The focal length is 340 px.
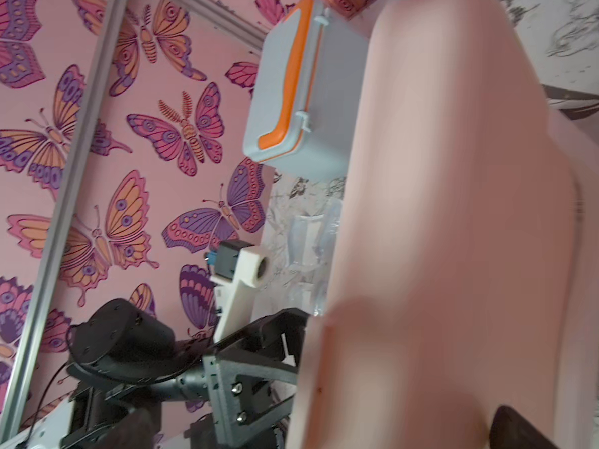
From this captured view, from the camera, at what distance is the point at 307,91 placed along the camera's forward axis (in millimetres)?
474

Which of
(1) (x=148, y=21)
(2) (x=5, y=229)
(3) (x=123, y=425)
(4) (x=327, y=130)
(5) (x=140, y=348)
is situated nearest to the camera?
(3) (x=123, y=425)

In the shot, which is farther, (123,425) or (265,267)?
(265,267)

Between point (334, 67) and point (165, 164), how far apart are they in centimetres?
45.6

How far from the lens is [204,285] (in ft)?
2.713

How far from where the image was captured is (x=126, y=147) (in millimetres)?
741

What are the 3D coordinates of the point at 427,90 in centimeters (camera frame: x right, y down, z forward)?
(3.5, -3.4, 9.3)

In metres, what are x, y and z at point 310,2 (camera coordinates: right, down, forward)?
(0.017, -0.288, 0.483)

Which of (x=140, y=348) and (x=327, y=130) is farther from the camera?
(x=327, y=130)

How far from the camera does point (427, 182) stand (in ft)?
0.290

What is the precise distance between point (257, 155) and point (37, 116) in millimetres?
446

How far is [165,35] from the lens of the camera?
77.3cm

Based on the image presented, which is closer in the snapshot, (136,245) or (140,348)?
(140,348)

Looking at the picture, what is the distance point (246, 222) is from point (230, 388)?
631 millimetres

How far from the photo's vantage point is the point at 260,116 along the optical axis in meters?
0.537

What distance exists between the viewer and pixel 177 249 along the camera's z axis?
79.4 cm

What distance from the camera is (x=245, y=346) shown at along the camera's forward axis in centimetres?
31.6

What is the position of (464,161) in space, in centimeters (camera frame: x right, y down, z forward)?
(4.5, -1.6, 9.0)

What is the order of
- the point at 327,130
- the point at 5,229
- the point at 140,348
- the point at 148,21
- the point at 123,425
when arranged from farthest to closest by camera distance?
the point at 148,21 → the point at 5,229 → the point at 327,130 → the point at 140,348 → the point at 123,425

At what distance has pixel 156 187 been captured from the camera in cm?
76.9

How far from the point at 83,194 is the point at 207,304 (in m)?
0.339

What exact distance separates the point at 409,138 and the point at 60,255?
755mm

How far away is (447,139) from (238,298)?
0.865 ft
